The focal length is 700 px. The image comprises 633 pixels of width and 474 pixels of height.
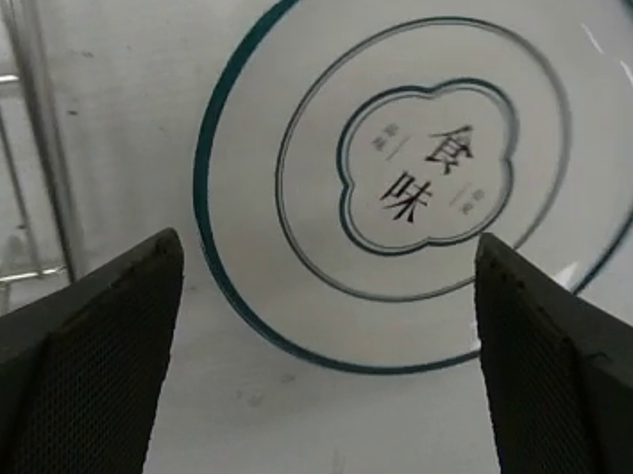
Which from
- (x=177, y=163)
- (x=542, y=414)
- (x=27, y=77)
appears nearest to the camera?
(x=542, y=414)

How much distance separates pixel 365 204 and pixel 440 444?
0.126 metres

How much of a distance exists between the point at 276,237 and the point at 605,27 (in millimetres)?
158

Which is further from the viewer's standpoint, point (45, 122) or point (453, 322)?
point (453, 322)

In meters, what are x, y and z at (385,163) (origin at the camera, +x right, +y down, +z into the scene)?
(0.027, -0.029, 0.272)

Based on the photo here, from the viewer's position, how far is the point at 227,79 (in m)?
0.246

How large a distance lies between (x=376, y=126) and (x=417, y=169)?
0.025 m

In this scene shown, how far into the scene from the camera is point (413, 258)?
29.0 centimetres

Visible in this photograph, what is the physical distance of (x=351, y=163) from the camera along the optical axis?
26.9 cm

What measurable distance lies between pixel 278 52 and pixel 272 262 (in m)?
0.081

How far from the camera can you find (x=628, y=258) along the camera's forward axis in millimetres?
318

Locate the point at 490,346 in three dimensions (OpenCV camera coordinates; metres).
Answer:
(0.033, 0.020, 0.131)

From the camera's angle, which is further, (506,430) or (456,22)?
(456,22)

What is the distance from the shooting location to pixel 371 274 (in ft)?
0.946

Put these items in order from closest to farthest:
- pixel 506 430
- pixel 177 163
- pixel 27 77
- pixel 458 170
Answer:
pixel 506 430 → pixel 27 77 → pixel 177 163 → pixel 458 170

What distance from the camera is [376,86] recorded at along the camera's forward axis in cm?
26.0

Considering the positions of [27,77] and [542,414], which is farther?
[27,77]

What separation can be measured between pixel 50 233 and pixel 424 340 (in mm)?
157

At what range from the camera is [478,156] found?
281 millimetres

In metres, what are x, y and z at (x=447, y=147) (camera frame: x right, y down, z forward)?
(0.053, -0.036, 0.276)

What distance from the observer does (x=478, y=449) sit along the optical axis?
1.104 feet

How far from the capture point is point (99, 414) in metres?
0.107

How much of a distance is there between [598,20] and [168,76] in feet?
0.560
